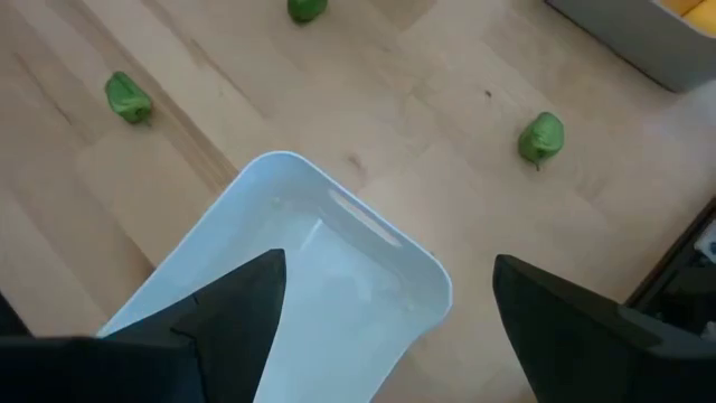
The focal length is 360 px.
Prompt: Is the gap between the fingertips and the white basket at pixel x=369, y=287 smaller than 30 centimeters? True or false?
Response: True.

